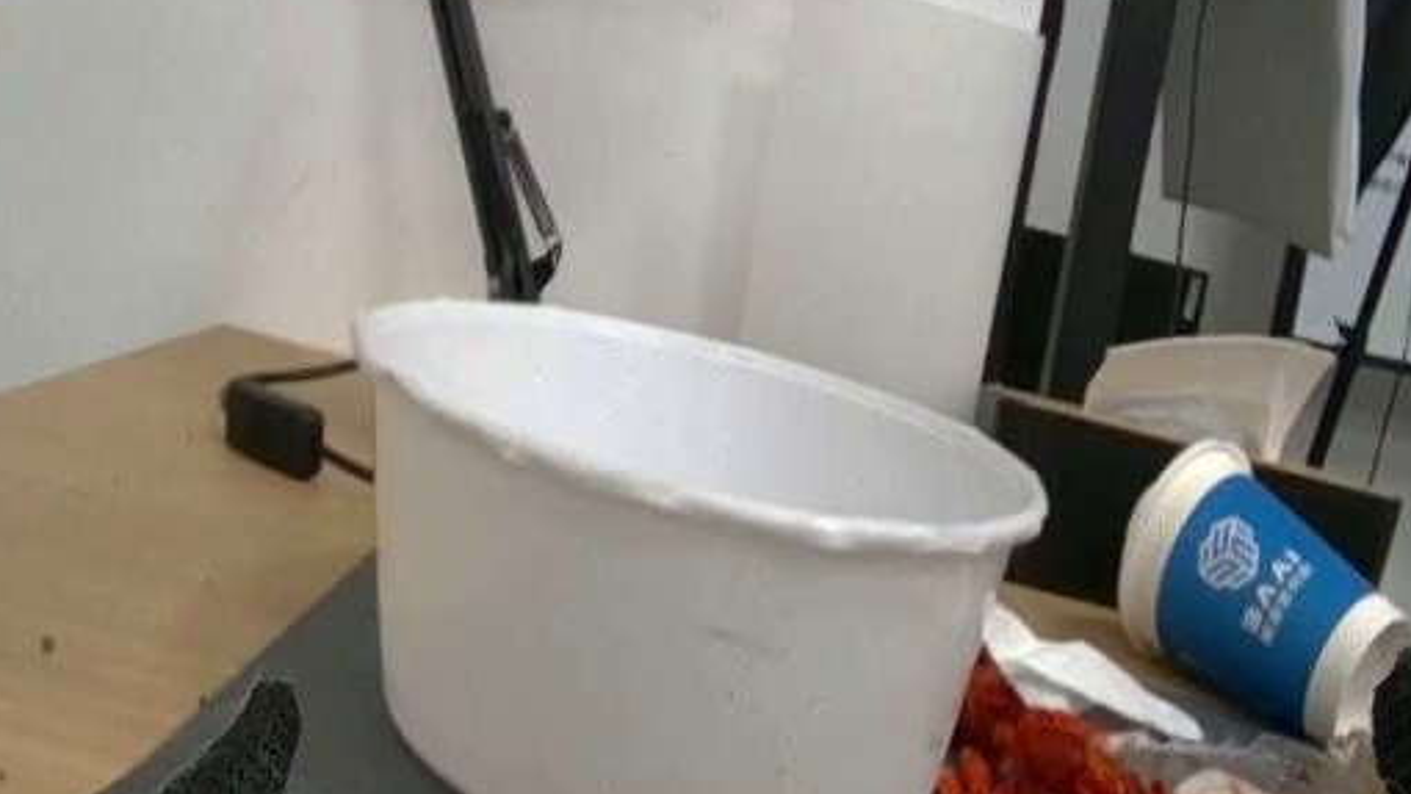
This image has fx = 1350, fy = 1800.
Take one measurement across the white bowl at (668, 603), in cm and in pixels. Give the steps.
True size ≈ 16.8 cm
Edge pixels: (378, 531), (961, 677)
Size in the image = √((961 − 378)² + (677 − 531)²) = 601 px
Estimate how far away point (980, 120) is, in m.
0.746
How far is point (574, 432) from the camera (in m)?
0.507
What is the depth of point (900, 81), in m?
0.749
